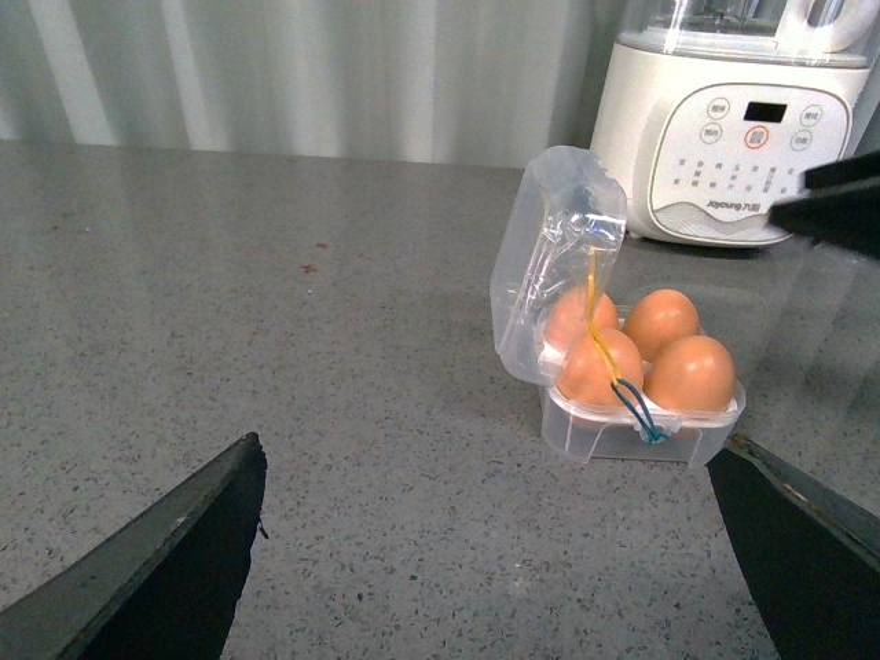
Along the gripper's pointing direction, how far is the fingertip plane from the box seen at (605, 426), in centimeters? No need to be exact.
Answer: It's 12 cm.
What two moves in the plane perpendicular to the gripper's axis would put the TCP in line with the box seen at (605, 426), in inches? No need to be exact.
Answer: Move the gripper 3 in right and 4 in down.
